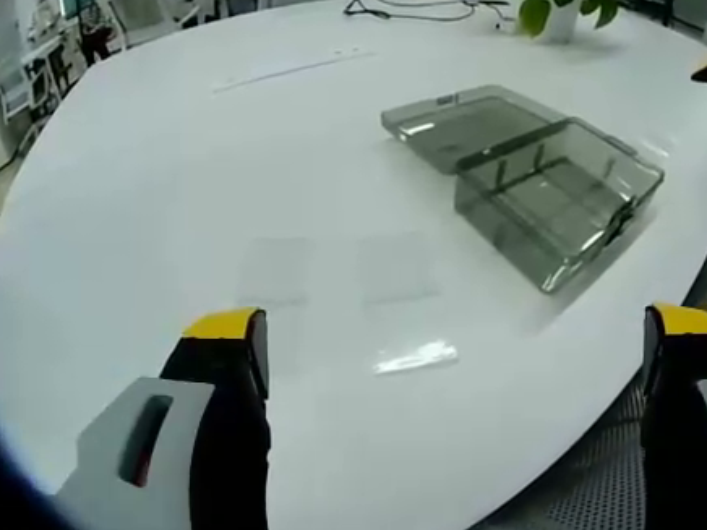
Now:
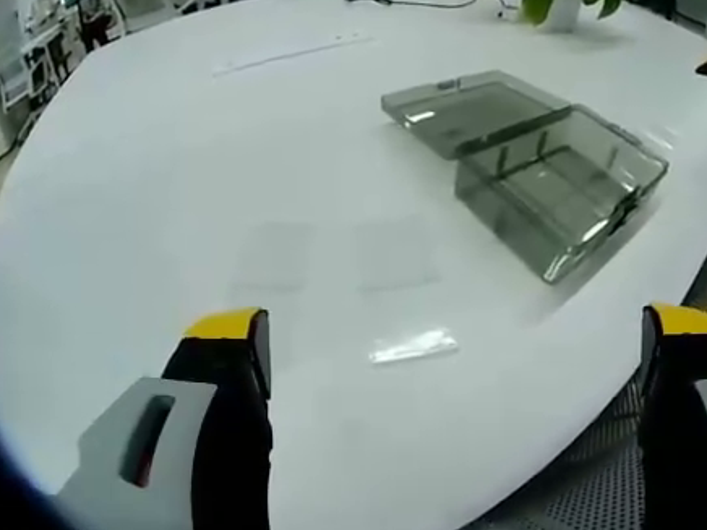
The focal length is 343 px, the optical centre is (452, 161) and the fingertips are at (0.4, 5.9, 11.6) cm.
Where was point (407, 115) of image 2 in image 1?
[404, 129]
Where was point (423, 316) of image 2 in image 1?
[424, 329]
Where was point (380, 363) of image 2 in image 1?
[382, 374]
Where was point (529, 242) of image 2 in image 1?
[526, 254]
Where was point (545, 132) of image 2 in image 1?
[542, 144]
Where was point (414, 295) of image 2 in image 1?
[415, 308]
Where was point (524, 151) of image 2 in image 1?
[522, 164]
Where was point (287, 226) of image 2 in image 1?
[288, 241]
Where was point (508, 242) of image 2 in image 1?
[506, 254]
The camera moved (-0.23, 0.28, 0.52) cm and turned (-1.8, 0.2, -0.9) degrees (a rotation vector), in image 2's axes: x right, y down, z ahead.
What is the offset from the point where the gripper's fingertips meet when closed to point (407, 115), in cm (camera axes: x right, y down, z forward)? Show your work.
Match in image 1: (404, 129)
Lens distortion: small
Corrected for the turn = (404, 129) rotated by (1.8, -0.2, 0.9) degrees = (403, 117)
Disparity in x = 403 - 407 = -4 px, too small to triangulate
Depth by eye ≈ 31.0 cm
Right of the camera = (x - centre x) × depth / focal length = (407 - 452) × 31.0 / 343 = -4.1 cm
Down from the camera = (y - centre y) × depth / focal length = (115 - 161) × 31.0 / 343 = -4.2 cm
Offset = (right, down, depth) - fingertips = (-4.1, -4.2, 31.0) - (0.4, 5.9, 11.6) = (-4.5, -10.1, 19.4) cm
Is that point where the fingertips would close? no
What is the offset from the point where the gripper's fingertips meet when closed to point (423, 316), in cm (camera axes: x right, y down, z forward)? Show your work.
Match in image 1: (424, 329)
Lens distortion: too large to triangulate
Depth by eye ≈ 18.8 cm
Right of the camera ≈ -1.7 cm
Down from the camera ≈ 9.2 cm
Offset = (right, down, depth) - fingertips = (-1.7, 9.2, 18.8) - (0.4, 5.9, 11.6) = (-2.1, 3.3, 7.2) cm
Is that point where the fingertips would close? no
